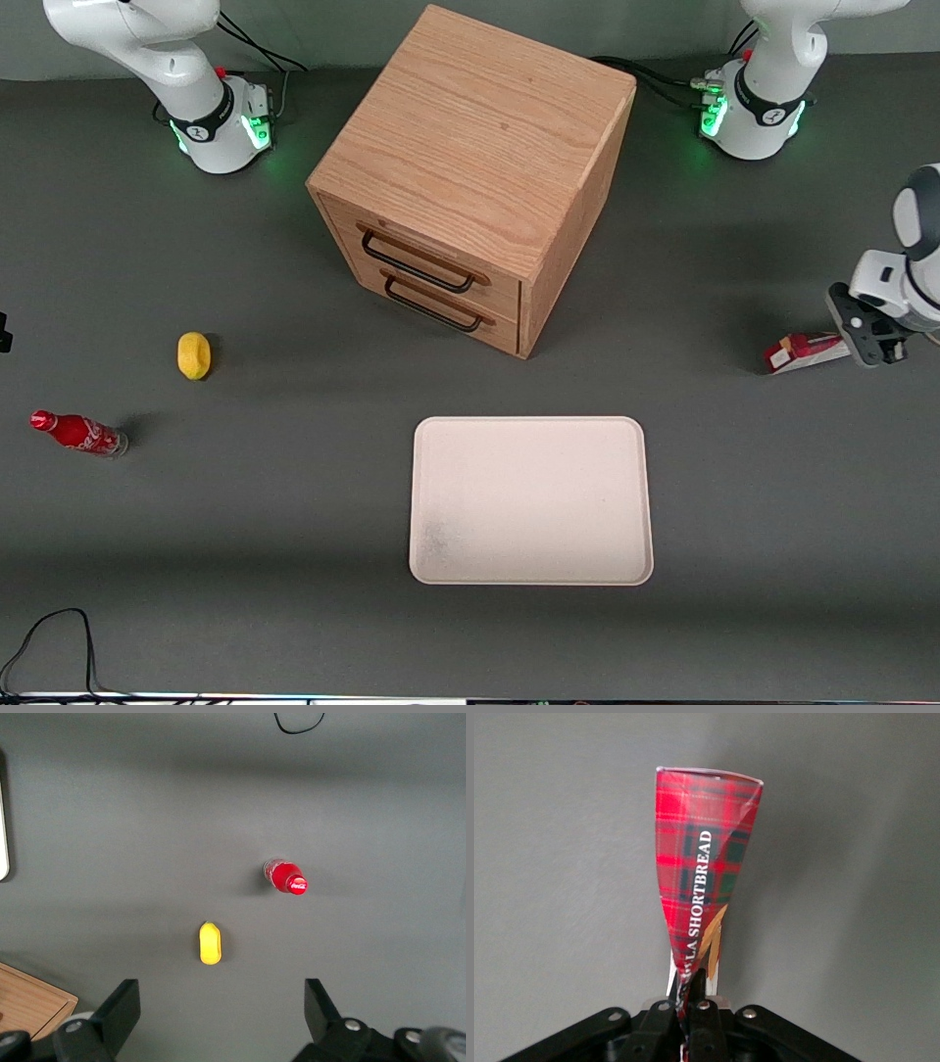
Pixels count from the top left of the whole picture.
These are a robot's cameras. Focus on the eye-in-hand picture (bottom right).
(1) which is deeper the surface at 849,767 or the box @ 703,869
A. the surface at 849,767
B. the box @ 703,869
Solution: A
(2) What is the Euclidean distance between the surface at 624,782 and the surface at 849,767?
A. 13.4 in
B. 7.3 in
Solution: B
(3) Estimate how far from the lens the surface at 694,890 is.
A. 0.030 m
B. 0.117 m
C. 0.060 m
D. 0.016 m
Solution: B
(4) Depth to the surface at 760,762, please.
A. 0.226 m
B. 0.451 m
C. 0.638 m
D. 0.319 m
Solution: A
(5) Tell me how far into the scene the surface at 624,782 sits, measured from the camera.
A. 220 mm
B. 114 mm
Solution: A
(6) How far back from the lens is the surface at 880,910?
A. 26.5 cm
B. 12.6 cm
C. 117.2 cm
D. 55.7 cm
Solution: A
